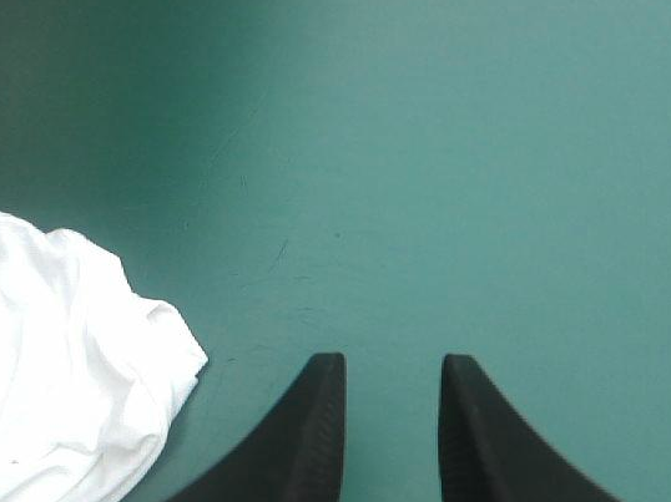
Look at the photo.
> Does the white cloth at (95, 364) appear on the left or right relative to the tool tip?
Left
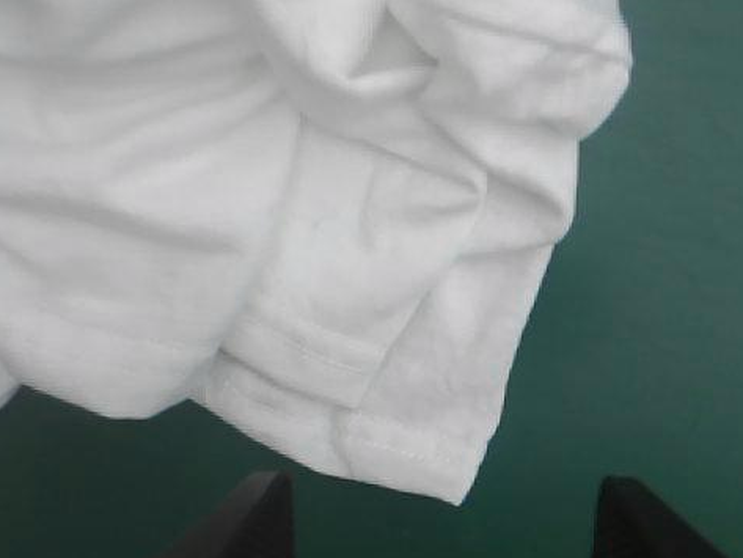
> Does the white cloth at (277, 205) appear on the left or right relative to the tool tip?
Left
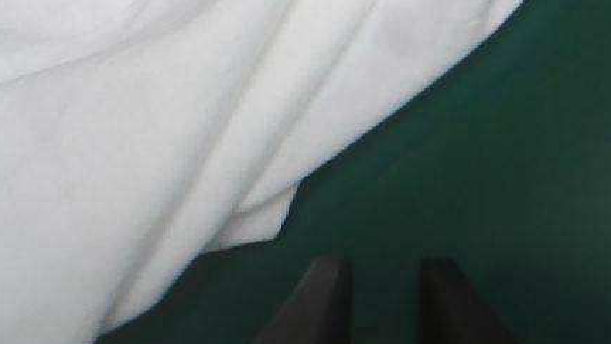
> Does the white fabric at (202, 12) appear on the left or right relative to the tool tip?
Left
